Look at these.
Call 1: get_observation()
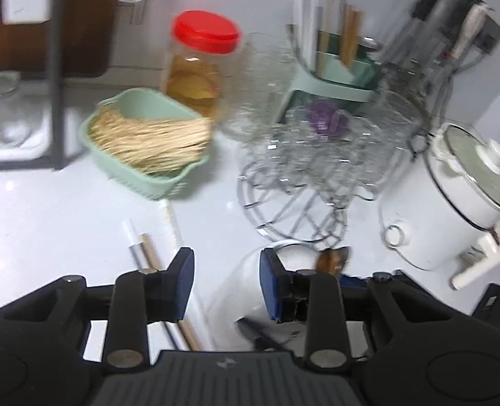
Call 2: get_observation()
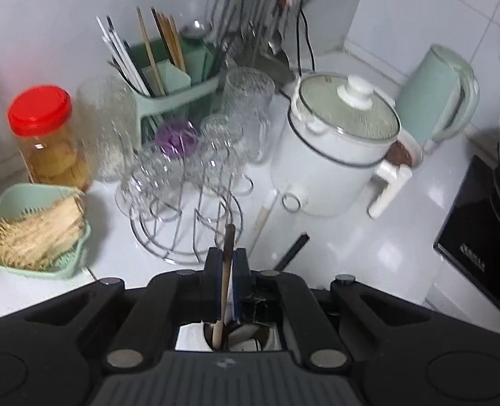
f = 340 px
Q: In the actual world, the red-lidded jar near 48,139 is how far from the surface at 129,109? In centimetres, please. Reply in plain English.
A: It's about 12.4 centimetres.
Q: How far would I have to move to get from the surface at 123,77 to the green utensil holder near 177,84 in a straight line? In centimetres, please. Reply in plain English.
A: Looks like 8.5 centimetres.
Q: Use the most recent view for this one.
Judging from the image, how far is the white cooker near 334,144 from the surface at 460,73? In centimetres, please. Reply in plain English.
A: I'd say 41.5 centimetres.
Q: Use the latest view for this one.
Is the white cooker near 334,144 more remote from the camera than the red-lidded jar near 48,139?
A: yes
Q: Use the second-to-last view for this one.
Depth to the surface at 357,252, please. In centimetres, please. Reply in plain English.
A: Around 48.7 centimetres.
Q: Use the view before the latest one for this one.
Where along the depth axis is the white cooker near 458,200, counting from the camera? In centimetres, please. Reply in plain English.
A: Its depth is about 41.0 centimetres.
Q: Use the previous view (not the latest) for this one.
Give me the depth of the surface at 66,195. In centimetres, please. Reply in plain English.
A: It's about 36.8 centimetres away.
